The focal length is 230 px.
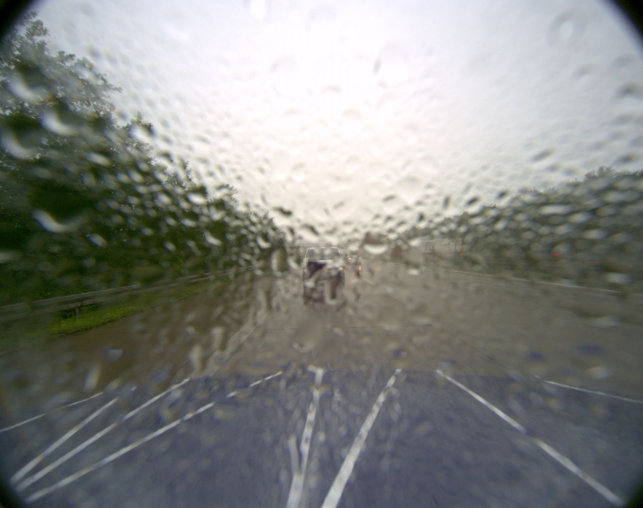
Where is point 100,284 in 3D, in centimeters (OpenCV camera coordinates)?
(-952, 119, 967)

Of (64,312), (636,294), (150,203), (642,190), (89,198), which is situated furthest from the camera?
(642,190)

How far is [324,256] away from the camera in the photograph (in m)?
12.5

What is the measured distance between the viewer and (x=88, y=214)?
10376mm

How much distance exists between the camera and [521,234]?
41504mm

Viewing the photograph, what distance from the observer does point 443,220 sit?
3009 inches

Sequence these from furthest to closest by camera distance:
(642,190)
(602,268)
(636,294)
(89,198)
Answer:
(642,190) > (89,198) > (602,268) > (636,294)

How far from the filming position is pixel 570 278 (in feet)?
33.0

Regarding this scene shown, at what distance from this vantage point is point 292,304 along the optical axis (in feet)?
25.0

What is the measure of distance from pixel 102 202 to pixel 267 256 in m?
30.5

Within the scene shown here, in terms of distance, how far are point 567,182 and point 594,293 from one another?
46.5 meters

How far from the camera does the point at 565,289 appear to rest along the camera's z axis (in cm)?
879

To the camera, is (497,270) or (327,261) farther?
(497,270)

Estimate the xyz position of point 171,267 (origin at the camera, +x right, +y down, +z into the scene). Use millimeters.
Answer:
(-11764, 839, 17600)

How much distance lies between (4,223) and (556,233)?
2248 inches

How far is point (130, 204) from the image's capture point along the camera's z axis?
11097mm

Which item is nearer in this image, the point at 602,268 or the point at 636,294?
the point at 636,294

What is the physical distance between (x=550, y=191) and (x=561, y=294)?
50410 mm

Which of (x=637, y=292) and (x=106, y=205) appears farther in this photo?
(x=106, y=205)

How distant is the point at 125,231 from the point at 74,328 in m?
8.58

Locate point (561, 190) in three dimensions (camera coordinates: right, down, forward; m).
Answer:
(38.04, -10.51, 36.01)

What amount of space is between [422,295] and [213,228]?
20036 millimetres

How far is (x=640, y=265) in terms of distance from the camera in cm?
810
